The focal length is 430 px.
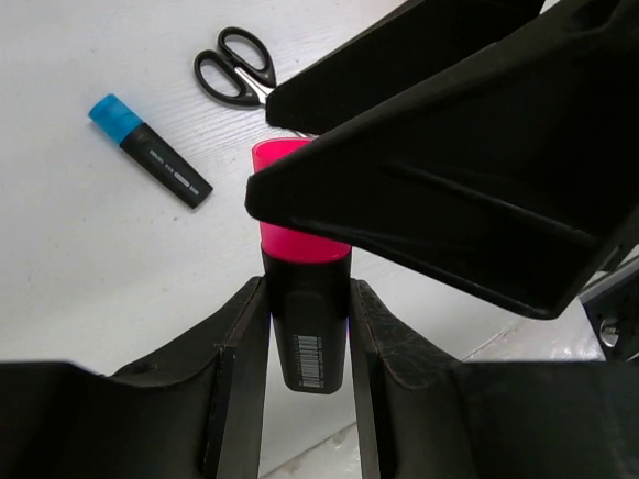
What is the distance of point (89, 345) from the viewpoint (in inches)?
12.54

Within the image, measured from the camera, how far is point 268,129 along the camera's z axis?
14.42 inches

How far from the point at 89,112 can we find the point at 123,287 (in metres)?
0.133

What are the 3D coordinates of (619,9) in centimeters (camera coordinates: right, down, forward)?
(4.8, -3.7, 6.7)

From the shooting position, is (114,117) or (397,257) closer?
(397,257)

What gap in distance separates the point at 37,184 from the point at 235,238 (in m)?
0.150

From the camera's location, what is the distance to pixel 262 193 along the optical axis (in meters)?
0.105

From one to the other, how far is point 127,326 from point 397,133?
29.8 cm

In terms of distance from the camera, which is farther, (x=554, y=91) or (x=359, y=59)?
(x=359, y=59)

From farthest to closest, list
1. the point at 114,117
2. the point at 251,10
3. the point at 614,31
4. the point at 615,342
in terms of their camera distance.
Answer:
the point at 615,342 > the point at 251,10 > the point at 114,117 > the point at 614,31

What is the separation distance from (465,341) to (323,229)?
0.329m

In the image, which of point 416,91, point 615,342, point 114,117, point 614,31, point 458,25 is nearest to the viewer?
point 614,31

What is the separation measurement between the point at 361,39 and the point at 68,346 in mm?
303

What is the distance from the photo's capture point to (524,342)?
40.6 centimetres

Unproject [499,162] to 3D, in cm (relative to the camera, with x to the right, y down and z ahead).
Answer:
(3.9, -1.7, 9.2)

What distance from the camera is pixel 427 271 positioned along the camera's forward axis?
0.107 m

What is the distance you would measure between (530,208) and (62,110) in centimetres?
35.0

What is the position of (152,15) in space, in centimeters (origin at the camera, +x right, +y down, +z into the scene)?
(-13.7, -18.3, 35.2)

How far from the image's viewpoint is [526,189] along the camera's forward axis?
94 millimetres

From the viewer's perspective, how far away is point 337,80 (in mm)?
138

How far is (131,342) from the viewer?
325 millimetres

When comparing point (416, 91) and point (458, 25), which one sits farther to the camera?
point (458, 25)

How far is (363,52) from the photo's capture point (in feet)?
0.436
